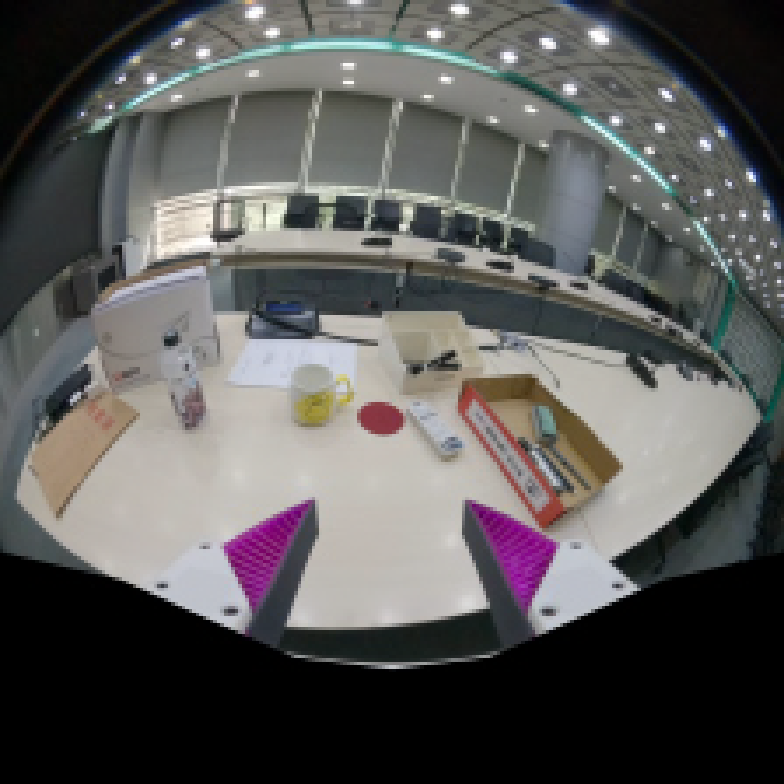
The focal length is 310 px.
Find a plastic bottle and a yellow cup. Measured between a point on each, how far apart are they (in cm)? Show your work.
Plastic bottle: pixel (176, 362), depth: about 40.2 cm
Yellow cup: pixel (313, 397), depth: about 51.0 cm
Gap across the image: about 22.2 cm
Depth gap = 51.0 - 40.2 = 10.8 cm
Straight-line distance = sqrt(gap across the image^2 + depth gap^2) = sqrt(22.2^2 + 10.8^2) = 24.7 cm
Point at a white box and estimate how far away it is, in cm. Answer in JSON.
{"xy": [404, 337], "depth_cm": 72.4}
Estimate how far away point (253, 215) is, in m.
4.04
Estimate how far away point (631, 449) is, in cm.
62.9
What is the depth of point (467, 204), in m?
5.04
